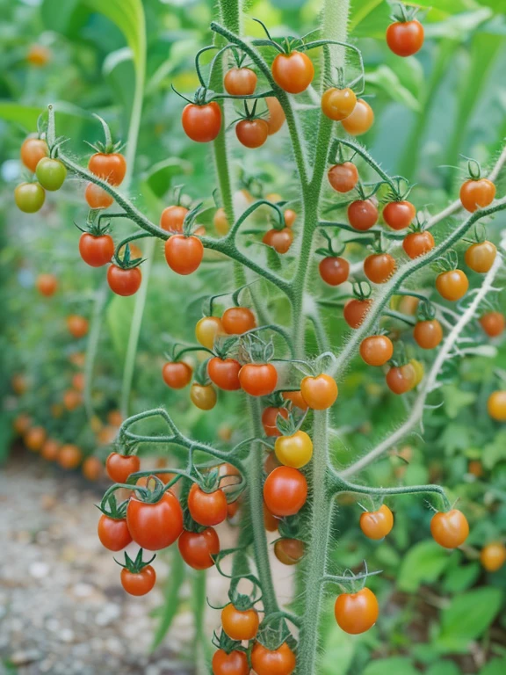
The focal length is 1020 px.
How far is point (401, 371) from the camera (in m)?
0.638
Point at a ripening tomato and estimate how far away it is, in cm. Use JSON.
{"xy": [357, 611], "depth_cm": 54.6}
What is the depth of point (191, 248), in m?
0.548
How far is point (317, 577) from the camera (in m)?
0.567
